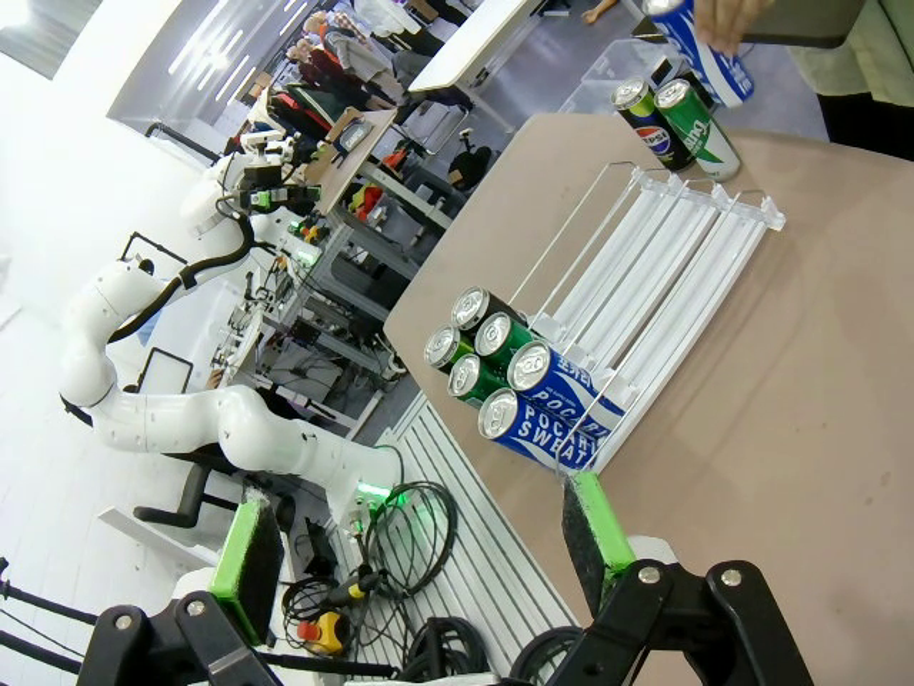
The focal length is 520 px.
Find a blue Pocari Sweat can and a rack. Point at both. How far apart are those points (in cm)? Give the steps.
Blue Pocari Sweat can: at (544, 378), depth: about 46.8 cm
Rack: at (674, 242), depth: about 59.0 cm
Offset in the image plane: about 24.5 cm
Depth offset = 59.0 - 46.8 = 12.2 cm
Total distance = sqrt(offset in the image plane^2 + depth offset^2) = sqrt(24.5^2 + 12.2^2) = 27.4 cm
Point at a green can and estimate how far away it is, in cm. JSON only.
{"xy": [677, 99], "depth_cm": 49.4}
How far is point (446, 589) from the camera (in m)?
0.834
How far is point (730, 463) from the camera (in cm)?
42.8
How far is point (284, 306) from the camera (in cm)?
261.6
